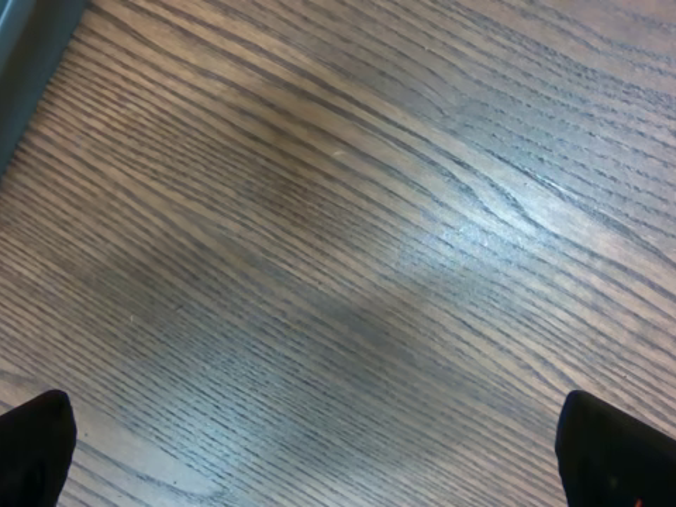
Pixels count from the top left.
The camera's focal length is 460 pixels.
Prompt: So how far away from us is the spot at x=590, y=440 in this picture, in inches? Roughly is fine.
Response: 3 inches

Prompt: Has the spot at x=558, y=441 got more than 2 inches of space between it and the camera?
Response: yep

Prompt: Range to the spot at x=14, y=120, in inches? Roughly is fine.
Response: 6 inches

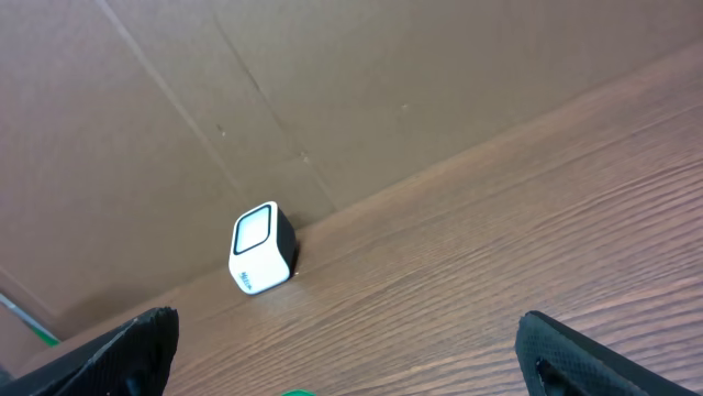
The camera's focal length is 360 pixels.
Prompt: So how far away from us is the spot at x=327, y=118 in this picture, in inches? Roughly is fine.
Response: 23 inches

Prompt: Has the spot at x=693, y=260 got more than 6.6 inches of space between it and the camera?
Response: yep

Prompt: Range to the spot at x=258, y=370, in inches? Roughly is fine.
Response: 16 inches

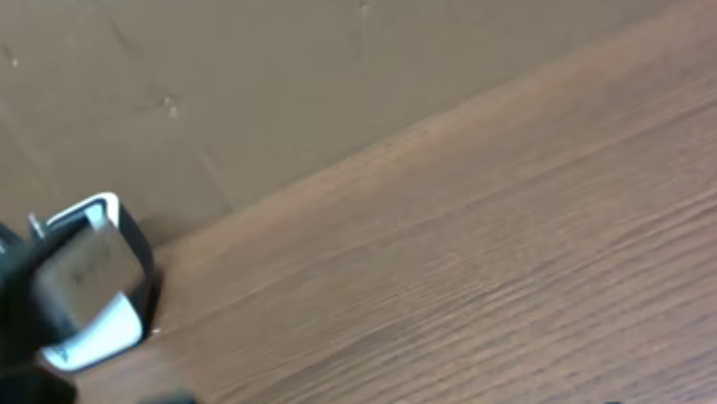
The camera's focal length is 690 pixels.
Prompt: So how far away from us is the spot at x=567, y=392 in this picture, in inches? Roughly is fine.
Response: 13 inches

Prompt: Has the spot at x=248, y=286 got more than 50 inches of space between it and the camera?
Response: nope

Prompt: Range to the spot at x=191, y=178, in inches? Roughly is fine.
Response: 25 inches

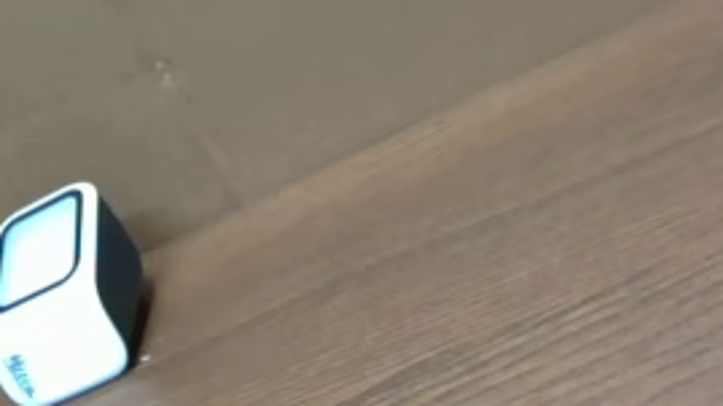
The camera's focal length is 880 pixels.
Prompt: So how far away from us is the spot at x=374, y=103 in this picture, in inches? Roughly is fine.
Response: 25 inches

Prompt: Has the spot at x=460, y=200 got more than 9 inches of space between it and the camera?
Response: yep

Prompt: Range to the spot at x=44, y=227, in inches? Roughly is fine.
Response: 22 inches

